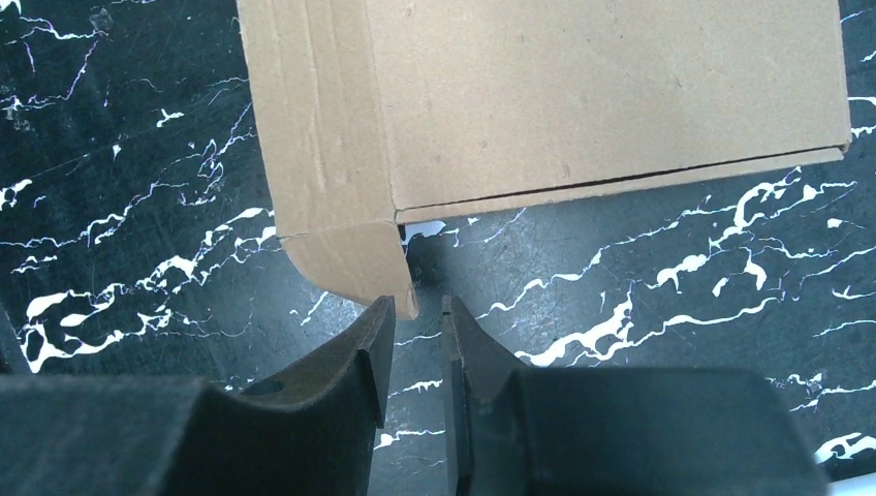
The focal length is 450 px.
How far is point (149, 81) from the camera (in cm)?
24.3
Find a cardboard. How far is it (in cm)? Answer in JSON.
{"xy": [448, 107], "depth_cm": 18.0}
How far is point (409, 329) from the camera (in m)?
0.25
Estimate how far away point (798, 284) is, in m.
0.24
